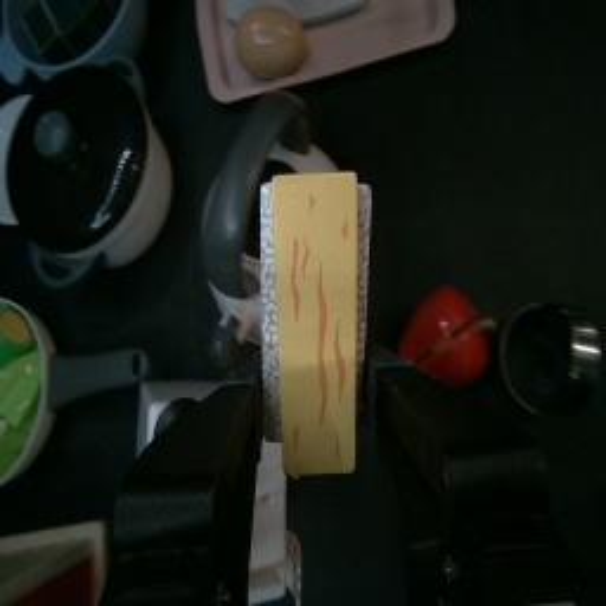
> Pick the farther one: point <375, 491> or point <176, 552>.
point <375, 491>
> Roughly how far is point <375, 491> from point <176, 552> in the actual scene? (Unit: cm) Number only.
27.4
